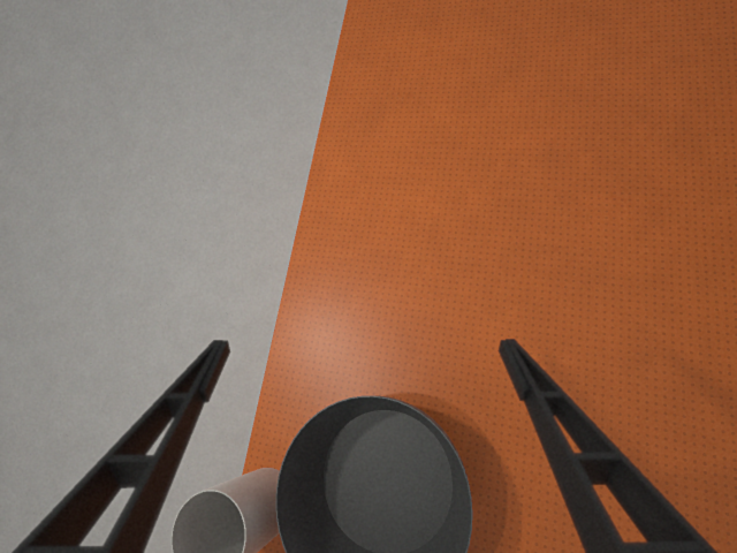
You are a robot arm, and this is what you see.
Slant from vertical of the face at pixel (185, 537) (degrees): 0
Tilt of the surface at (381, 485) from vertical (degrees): 90
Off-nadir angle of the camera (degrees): 20
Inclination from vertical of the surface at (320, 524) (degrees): 19
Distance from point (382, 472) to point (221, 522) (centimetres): 19.3
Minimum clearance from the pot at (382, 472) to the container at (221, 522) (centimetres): 1.9
